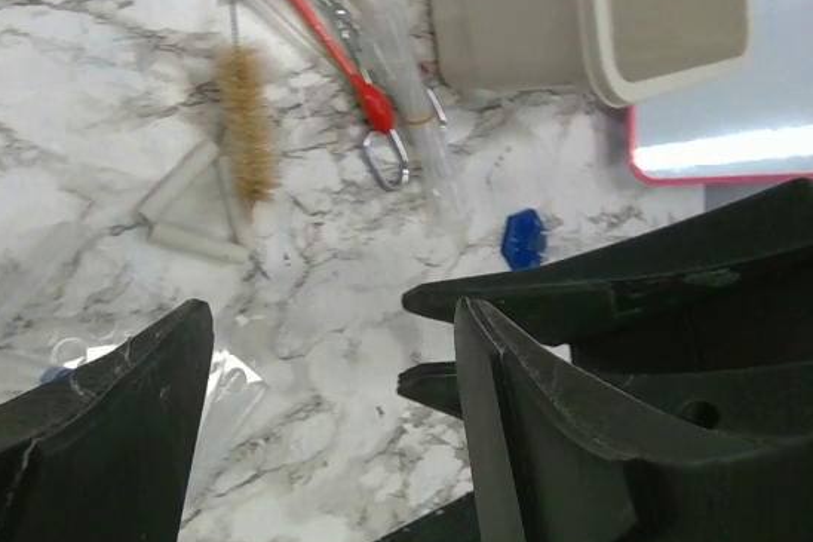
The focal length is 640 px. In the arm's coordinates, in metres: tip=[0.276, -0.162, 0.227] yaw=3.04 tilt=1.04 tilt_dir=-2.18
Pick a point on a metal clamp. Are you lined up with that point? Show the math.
Metal clamp: pixel (387, 183)
Where the gripper would land if lowered vertically: (70, 265)
Error right in the image: about 0.203 m
Error up in the image: about 0.047 m
Image right, in the arm's axes = (cos(yaw), sin(yaw)) = (cos(3.04), sin(3.04)) = (-0.995, 0.101)
Image up, in the arm's axes = (-sin(yaw), cos(yaw)) = (-0.101, -0.995)
Move = error right * image right + error up * image up = 0.203 * (-0.995, 0.101) + 0.047 * (-0.101, -0.995) = (-0.207, -0.026) m
Target = tip + move = (0.276, -0.162) + (-0.207, -0.026) = (0.069, -0.188) m
Distance to move = sqrt((-0.207)^2 + (-0.026)^2) = 0.209 m
Lined up (within 0.02 m)? 0.209 >= 0.02, so no
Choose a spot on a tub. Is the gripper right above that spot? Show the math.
Tub: pixel (505, 2)
Where the gripper would land if lowered vertically: (70, 265)
Error right in the image: about 0.228 m
Error up in the image: about 0.154 m
Image right, in the arm's axes = (cos(yaw), sin(yaw)) = (cos(3.04), sin(3.04)) = (-0.995, 0.101)
Image up, in the arm's axes = (-sin(yaw), cos(yaw)) = (-0.101, -0.995)
Move = error right * image right + error up * image up = 0.228 * (-0.995, 0.101) + 0.154 * (-0.101, -0.995) = (-0.242, -0.130) m
Target = tip + move = (0.276, -0.162) + (-0.242, -0.130) = (0.034, -0.292) m
Distance to move = sqrt((-0.242)^2 + (-0.130)^2) = 0.275 m
Lined up (within 0.02 m)? 0.275 >= 0.02, so no
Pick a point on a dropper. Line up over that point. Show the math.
Dropper: pixel (319, 28)
Where the gripper would land if lowered vertically: (70, 265)
Error right in the image: about 0.140 m
Error up in the image: about 0.137 m
Image right, in the arm's axes = (cos(yaw), sin(yaw)) = (cos(3.04), sin(3.04)) = (-0.995, 0.101)
Image up, in the arm's axes = (-sin(yaw), cos(yaw)) = (-0.101, -0.995)
Move = error right * image right + error up * image up = 0.140 * (-0.995, 0.101) + 0.137 * (-0.101, -0.995) = (-0.153, -0.122) m
Target = tip + move = (0.276, -0.162) + (-0.153, -0.122) = (0.123, -0.284) m
Distance to move = sqrt((-0.153)^2 + (-0.122)^2) = 0.196 m
Already lined up (within 0.02 m)? 0.196 >= 0.02, so no
